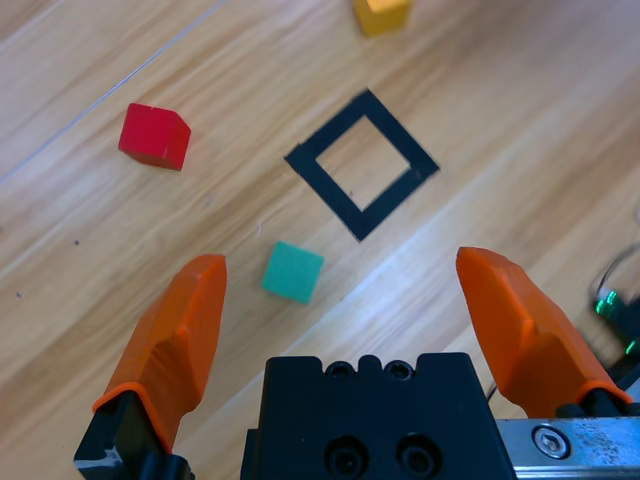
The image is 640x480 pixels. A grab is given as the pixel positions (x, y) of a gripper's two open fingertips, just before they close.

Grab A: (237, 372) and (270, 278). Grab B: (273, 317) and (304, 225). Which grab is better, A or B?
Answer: B

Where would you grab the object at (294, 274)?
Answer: [[260, 261], [328, 284]]

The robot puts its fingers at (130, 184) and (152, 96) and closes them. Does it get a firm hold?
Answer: Yes

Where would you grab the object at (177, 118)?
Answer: [[148, 182], [163, 102]]

